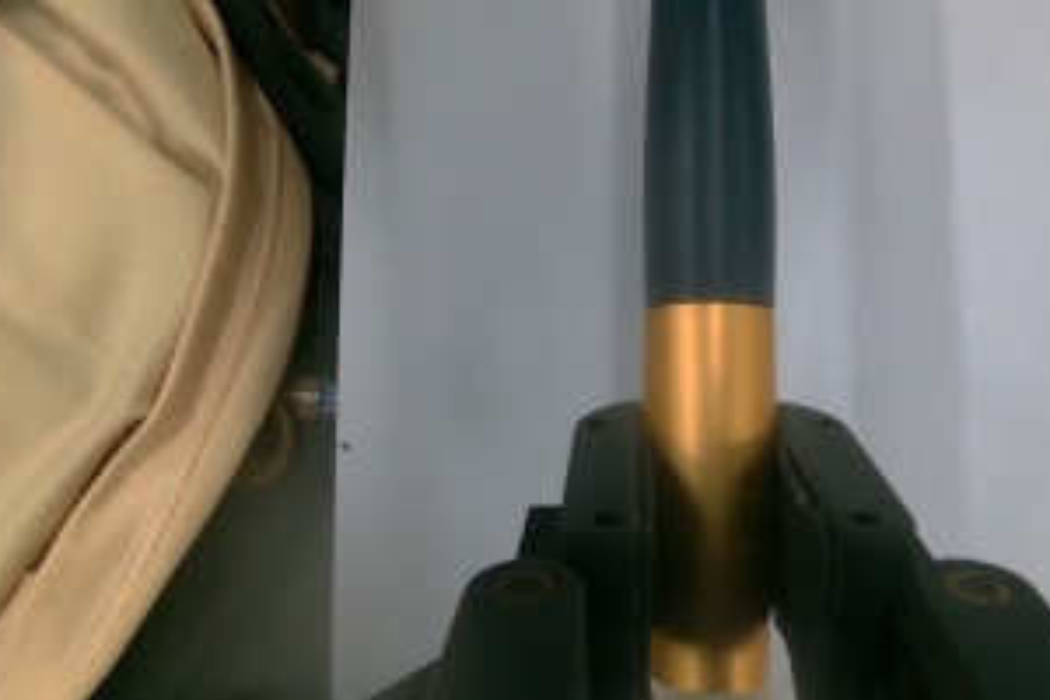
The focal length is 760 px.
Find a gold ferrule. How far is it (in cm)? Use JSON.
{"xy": [712, 341], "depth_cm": 7.9}
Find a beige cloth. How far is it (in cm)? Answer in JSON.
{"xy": [103, 211], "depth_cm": 20.5}
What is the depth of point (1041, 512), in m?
0.142
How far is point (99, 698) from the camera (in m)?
0.211
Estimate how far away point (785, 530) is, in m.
0.077
